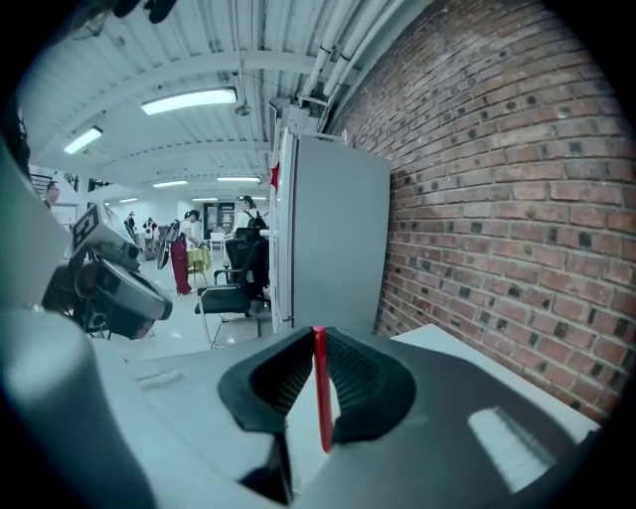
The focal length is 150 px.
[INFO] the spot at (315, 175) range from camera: 1.9 ft
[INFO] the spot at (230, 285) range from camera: 3.8 ft
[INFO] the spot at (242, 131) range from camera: 6.9 ft
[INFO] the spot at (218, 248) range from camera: 11.9 ft
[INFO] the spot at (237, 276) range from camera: 5.0 ft
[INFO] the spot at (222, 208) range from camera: 11.0 ft
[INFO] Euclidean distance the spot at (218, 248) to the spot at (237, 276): 9.2 ft
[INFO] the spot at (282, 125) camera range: 5.8 ft
